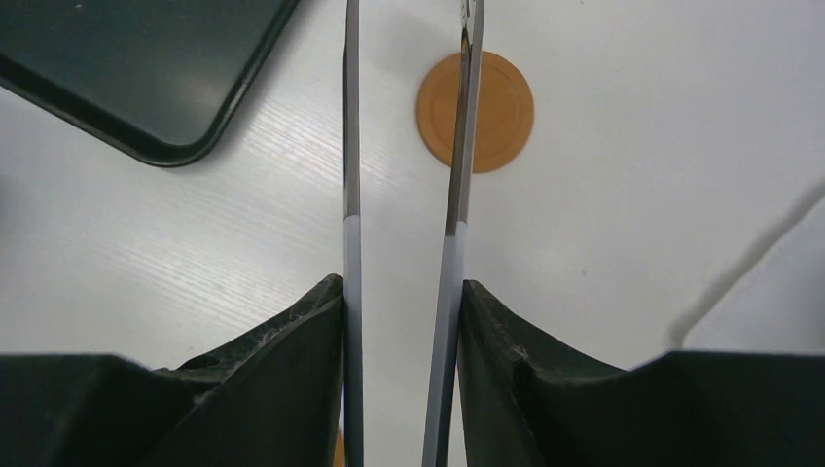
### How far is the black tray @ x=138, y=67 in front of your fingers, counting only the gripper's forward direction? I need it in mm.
It's 186mm.

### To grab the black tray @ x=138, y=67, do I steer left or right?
Should be left.

